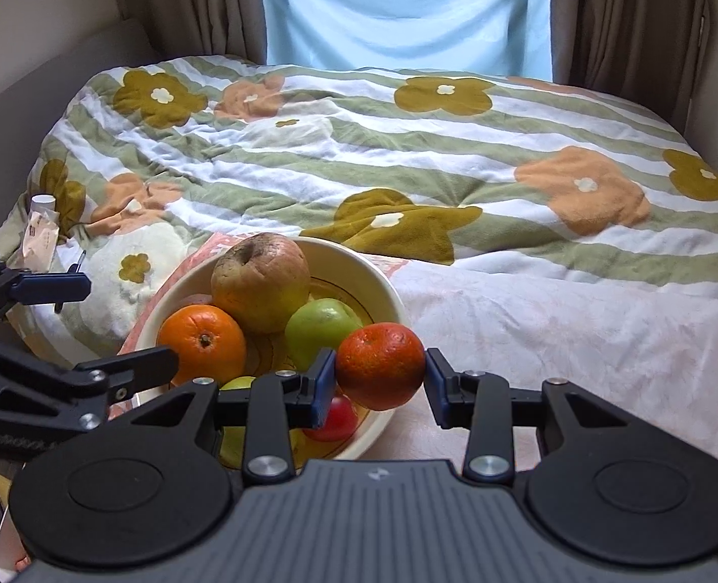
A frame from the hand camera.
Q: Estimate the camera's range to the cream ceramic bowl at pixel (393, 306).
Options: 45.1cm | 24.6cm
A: 24.6cm
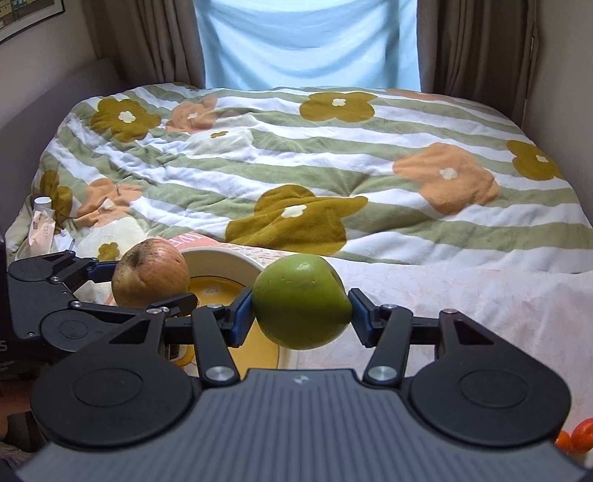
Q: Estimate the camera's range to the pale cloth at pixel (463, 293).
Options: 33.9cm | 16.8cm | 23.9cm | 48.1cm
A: 23.9cm
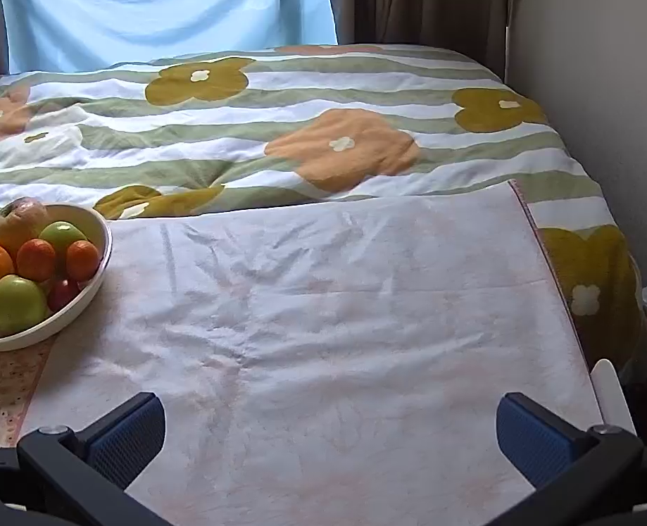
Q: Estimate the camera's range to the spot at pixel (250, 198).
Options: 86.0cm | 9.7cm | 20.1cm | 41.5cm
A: 86.0cm
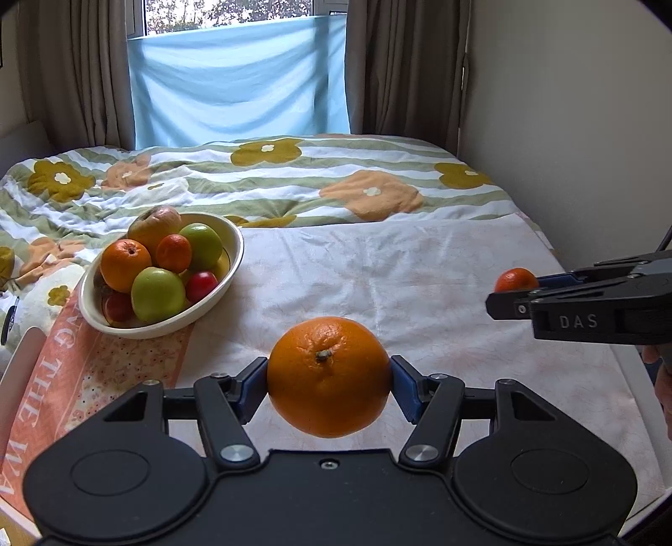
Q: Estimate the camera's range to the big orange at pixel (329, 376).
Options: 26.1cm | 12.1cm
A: 12.1cm
